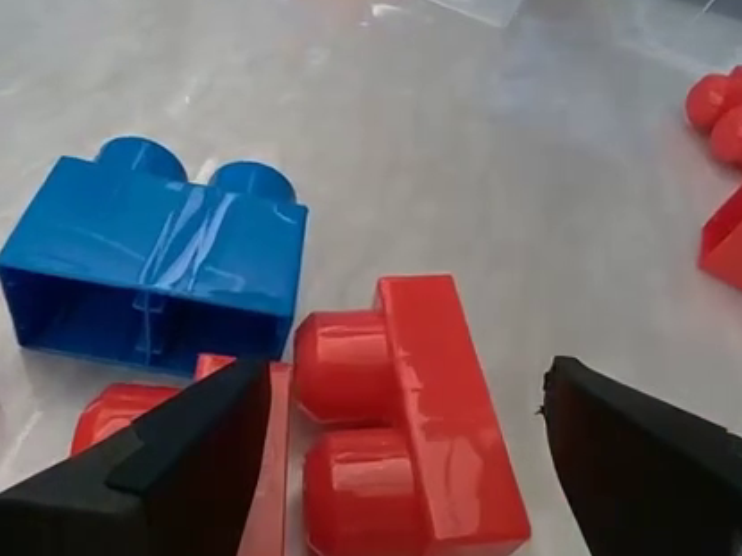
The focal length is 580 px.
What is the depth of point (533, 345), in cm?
17.6
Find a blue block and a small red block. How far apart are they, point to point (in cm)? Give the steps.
Blue block: at (152, 249), depth ≈ 12.7 cm
Small red block: at (410, 422), depth ≈ 11.2 cm
Difference in the image plane ≈ 6.5 cm
Depth difference = 12.7 - 11.2 = 1.5 cm
Total distance = √(difference in the image plane² + depth difference²) = √(6.5² + 1.5²) = 6.7 cm
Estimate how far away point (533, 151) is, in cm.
24.7
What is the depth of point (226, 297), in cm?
12.4
